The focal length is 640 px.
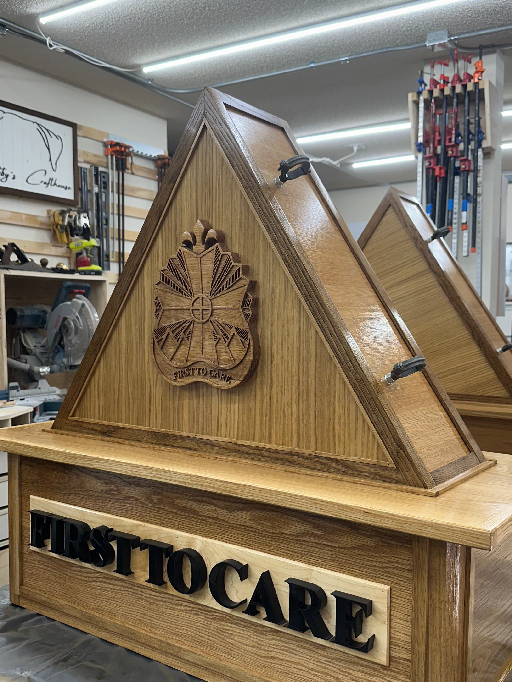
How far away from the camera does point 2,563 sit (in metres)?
2.88

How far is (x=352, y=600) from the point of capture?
92cm

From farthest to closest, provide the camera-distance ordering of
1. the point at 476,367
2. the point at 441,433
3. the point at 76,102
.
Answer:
the point at 76,102, the point at 476,367, the point at 441,433

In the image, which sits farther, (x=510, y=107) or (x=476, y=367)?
(x=510, y=107)

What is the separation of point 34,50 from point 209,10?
1232mm

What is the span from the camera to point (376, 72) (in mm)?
4570

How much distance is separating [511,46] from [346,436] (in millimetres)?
3966

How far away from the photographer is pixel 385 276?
6.82 ft

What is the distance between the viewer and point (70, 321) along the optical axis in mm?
3697

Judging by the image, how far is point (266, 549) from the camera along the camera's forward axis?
3.39 feet

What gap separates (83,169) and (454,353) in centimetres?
361

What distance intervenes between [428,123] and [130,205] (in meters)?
2.39

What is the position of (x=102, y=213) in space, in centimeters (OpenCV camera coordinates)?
(-119, -98, 498)

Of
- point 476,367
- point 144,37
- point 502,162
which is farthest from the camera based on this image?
point 502,162

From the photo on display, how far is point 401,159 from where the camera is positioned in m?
7.17

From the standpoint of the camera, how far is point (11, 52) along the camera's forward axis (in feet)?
13.4

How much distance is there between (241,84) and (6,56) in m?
1.66

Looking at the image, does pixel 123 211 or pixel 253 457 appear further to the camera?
pixel 123 211

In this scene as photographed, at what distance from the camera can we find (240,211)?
1.16 m

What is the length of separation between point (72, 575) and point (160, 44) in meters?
3.64

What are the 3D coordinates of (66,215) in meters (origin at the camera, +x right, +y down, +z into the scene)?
(-1.34, -0.89, 4.57)

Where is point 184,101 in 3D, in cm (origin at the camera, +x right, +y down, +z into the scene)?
(-56, -189, 513)

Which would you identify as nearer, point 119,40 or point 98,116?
point 119,40
